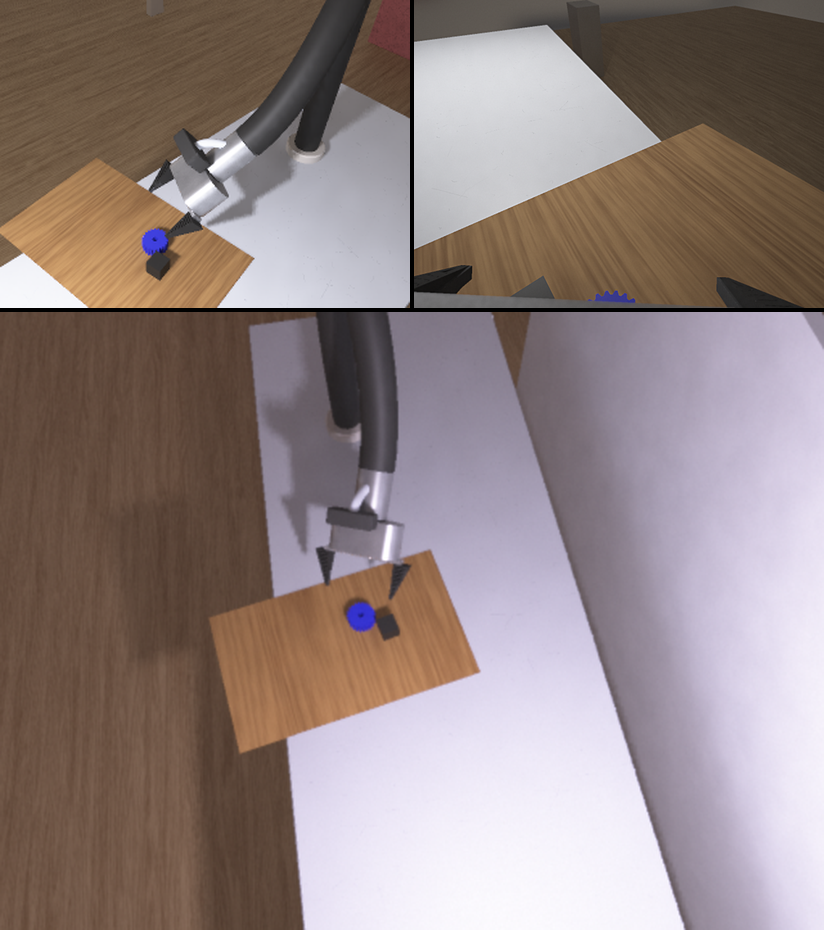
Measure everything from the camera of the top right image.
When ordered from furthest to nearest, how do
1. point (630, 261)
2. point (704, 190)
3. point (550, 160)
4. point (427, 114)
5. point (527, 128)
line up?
point (427, 114), point (527, 128), point (550, 160), point (704, 190), point (630, 261)

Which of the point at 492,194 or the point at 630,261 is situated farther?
the point at 492,194

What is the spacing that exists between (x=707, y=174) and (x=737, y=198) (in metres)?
0.04

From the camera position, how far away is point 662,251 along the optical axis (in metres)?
0.22

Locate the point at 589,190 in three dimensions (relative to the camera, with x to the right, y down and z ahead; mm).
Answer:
(-32, 41, 283)

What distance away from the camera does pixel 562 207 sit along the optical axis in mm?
266

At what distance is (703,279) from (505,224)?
7.39 inches

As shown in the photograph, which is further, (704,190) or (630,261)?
(704,190)

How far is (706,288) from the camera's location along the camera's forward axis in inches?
7.78

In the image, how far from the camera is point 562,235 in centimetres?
23.9

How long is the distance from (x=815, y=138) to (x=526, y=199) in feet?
6.27

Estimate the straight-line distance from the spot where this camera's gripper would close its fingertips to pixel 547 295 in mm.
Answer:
83

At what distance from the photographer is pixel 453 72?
0.59 m

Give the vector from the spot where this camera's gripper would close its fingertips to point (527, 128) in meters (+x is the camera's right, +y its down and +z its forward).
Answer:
(-0.129, -0.090, 0.284)

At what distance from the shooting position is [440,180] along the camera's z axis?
1.009 ft

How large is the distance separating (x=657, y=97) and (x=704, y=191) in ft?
6.39

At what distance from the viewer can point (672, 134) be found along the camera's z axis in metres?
1.72

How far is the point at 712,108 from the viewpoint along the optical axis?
6.450 feet

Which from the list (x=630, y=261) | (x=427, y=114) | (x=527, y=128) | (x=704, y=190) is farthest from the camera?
(x=427, y=114)

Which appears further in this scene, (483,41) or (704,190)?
(483,41)

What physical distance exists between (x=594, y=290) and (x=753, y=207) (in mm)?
172

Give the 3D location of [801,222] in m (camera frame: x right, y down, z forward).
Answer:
(0.172, 0.064, 0.241)

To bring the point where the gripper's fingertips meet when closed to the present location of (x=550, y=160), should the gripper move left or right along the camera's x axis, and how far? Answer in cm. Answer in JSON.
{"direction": "left", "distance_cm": 7.8}

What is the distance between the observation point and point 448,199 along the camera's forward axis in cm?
28.2

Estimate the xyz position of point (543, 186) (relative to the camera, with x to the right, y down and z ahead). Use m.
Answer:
(-0.086, 0.037, 0.293)

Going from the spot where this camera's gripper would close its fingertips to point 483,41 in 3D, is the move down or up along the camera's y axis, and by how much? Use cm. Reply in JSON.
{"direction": "up", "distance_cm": 39.8}

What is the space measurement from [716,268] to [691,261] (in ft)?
0.07
